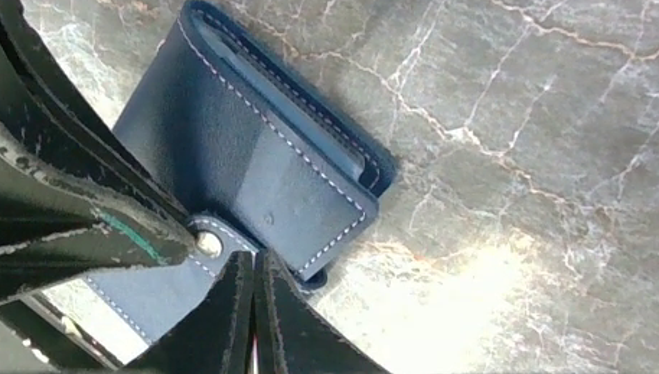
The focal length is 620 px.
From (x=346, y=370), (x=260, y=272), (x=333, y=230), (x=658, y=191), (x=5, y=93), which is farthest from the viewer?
(x=333, y=230)

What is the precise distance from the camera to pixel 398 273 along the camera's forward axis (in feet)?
0.595

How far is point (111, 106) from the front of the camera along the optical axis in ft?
0.664

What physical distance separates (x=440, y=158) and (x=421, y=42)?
0.030 meters

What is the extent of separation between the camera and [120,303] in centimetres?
21.2

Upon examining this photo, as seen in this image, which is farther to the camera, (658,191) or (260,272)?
(658,191)

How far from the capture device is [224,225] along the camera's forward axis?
0.176m

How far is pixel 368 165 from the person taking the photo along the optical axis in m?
0.167

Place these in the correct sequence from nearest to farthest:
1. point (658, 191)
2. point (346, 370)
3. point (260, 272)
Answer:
point (346, 370) → point (260, 272) → point (658, 191)

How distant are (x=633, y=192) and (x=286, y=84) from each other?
3.46 inches

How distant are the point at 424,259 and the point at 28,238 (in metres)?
0.103

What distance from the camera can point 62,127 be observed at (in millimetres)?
124

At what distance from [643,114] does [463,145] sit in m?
0.039

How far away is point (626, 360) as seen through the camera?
0.164 meters

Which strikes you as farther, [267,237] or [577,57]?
[267,237]

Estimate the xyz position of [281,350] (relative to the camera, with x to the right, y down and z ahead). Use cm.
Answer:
(-0.7, 2.2, 8.6)

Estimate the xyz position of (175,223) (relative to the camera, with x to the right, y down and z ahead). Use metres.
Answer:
(-0.042, 0.010, 0.164)

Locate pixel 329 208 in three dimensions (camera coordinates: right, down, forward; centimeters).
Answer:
(0.0, 0.6, 16.7)

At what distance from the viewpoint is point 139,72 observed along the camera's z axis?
7.60 inches

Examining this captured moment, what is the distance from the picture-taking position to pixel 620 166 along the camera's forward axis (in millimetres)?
148

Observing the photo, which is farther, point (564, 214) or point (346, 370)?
point (564, 214)

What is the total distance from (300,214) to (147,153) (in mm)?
52

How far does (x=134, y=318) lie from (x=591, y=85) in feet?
0.521
